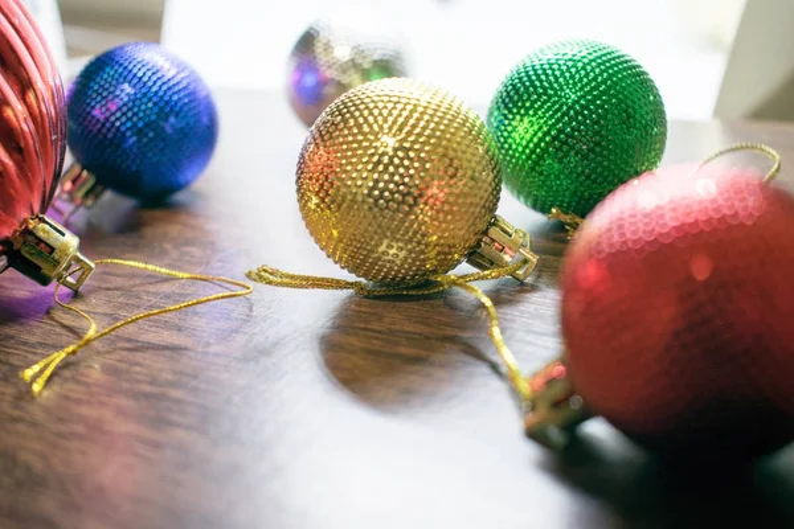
<question>How long do you think the ornament metal cap at (x=553, y=406) is?</question>
<answer>approx. 0.015 metres</answer>
<question>Estimate how far from the lens the blue christmas ornament at (x=138, y=126) is.</question>
<answer>approx. 0.269 metres</answer>
<question>Camera-to-ornament metal cap at (x=553, y=406) range?</question>
<answer>approx. 0.194 metres</answer>
<question>How far should the jaws open to grab the blue christmas ornament at (x=138, y=126)?</question>
<answer>approx. 0.037 metres</answer>
